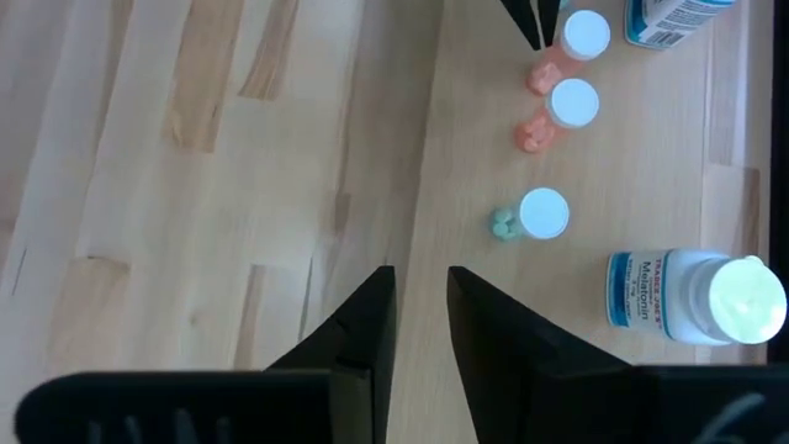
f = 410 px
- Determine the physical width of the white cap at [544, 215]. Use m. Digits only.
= 0.026
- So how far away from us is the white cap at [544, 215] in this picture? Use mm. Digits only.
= 206
